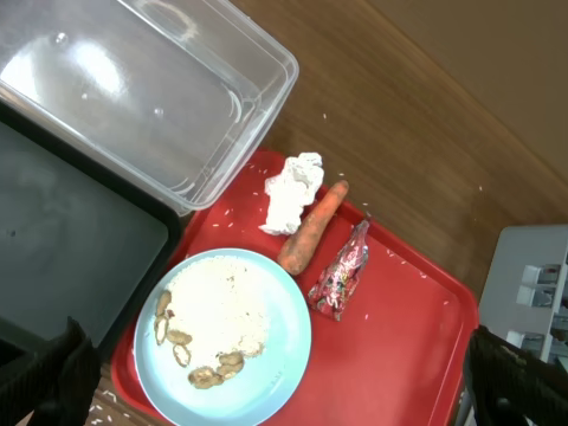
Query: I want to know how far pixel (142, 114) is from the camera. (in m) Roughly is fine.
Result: ~0.41 meters
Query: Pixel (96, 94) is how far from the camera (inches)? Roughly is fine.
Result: ~16 inches
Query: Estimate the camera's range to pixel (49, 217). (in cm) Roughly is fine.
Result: ~37 centimeters
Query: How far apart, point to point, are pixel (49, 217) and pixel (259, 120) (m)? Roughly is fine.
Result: ~0.22 meters
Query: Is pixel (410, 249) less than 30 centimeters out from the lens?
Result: No
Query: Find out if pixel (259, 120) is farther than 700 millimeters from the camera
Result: No
